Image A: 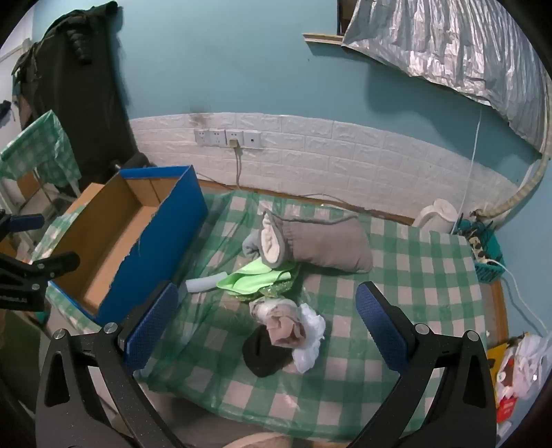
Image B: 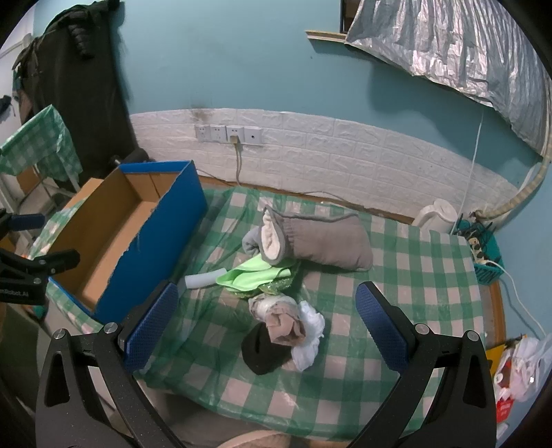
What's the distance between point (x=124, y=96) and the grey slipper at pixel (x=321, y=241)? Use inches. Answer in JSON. {"value_in": 50.6}
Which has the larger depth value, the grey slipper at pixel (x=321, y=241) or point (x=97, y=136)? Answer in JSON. {"value": "point (x=97, y=136)"}
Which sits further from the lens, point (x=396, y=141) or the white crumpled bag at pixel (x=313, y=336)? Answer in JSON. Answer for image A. {"value": "point (x=396, y=141)"}
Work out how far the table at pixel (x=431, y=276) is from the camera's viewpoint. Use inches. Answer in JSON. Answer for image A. {"value_in": 12.5}
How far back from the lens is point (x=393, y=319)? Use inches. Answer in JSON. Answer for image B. {"value_in": 2.7}
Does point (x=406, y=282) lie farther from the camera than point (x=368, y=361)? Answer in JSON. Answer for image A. {"value": true}
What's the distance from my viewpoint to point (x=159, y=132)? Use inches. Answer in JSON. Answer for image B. {"value_in": 38.7}
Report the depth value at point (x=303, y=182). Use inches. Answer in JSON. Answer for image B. {"value_in": 37.1}
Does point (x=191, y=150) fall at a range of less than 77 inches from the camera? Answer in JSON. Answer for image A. {"value": true}
